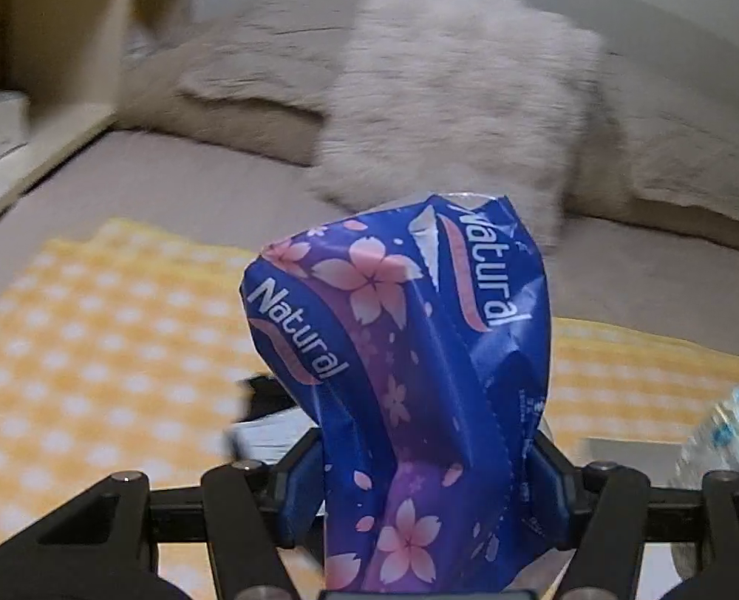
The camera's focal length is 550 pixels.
Which is the far one, the surface at (692, 88) or the surface at (282, 494)? Answer: the surface at (692, 88)
Do you think the surface at (457, 571) or the surface at (679, 19) is closer to the camera? Answer: the surface at (457, 571)
I'd like the distance from the camera to the surface at (681, 20). Answer in millimeters. Answer: 1029 millimeters
distance camera the surface at (450, 479)
Answer in millimeters. Answer: 107 millimeters
Quick one: depth of the surface at (364, 428) (millimeters)? Answer: 121 millimeters
how far apart the surface at (679, 19) and the surface at (282, 494)
Answer in millimeters. Answer: 1378 millimeters
